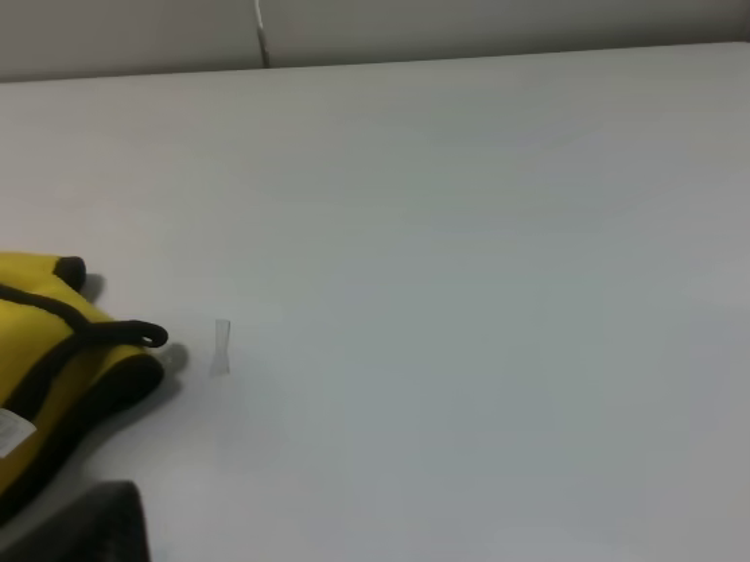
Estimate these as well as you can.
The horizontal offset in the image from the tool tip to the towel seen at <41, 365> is 7 inches left.
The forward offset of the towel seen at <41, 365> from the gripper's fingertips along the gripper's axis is 10 inches.
